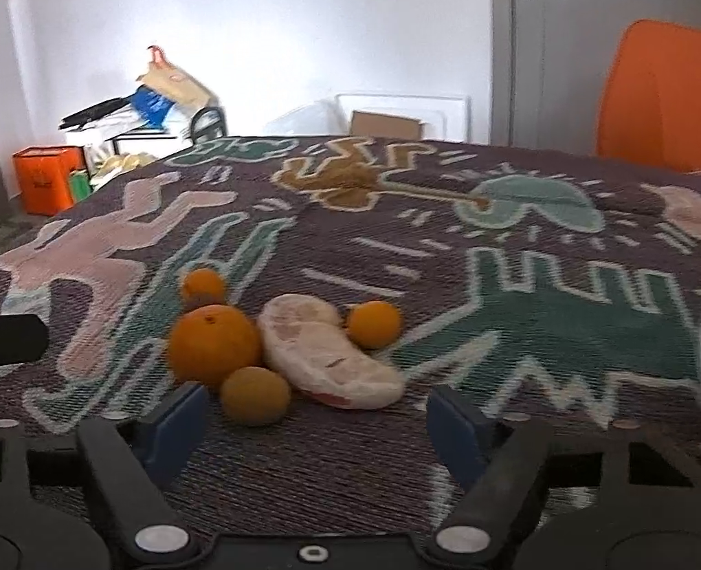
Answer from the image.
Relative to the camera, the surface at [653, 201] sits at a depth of 36.2 cm.
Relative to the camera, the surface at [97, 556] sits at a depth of 4.9 cm.
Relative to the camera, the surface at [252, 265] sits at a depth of 31.5 cm.
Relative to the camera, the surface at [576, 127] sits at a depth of 152.6 cm.
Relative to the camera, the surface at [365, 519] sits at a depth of 16.9 cm.
